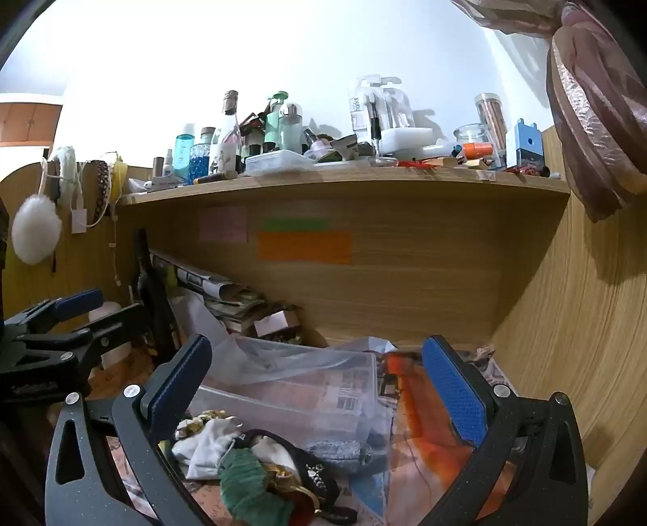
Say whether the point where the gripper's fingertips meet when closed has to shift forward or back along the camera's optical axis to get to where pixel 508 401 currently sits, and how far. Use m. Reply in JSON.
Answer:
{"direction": "back", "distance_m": 0.076}

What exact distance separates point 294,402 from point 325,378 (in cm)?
8.6

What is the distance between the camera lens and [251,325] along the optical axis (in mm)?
490

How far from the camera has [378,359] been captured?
1.609 feet

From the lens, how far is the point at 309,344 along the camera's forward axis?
1.792 feet

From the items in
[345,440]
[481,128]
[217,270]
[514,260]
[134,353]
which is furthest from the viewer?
[217,270]

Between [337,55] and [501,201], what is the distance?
47.2 centimetres

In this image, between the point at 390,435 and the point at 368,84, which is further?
the point at 368,84

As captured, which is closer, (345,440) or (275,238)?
(345,440)

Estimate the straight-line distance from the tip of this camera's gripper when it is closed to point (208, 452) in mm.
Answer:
210

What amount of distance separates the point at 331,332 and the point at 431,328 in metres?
0.215

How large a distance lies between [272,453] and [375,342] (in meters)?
0.343

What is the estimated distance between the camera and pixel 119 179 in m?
0.357

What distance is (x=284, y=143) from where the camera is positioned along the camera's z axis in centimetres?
37.3

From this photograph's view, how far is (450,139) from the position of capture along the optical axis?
0.400m

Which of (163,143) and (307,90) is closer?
(307,90)

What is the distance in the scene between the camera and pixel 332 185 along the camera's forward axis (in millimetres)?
285

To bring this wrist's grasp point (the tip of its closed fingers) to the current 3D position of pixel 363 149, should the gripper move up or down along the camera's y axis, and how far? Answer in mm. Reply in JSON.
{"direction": "up", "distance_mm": 175}

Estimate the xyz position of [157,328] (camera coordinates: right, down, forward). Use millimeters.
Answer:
(-299, 114, 386)

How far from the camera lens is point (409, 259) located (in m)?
0.456

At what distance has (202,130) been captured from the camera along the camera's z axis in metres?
0.360

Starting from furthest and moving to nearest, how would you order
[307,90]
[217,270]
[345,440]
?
[217,270] → [307,90] → [345,440]

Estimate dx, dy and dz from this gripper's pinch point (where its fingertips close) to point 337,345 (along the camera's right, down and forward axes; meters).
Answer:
(0.042, 0.136, 0.401)

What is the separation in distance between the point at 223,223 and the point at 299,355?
1.138 ft

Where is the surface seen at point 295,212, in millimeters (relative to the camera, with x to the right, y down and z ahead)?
(-46, -112, 503)

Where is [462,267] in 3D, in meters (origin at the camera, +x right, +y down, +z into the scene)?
(0.281, 0.001, 0.425)

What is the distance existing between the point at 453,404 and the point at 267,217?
1.650 ft
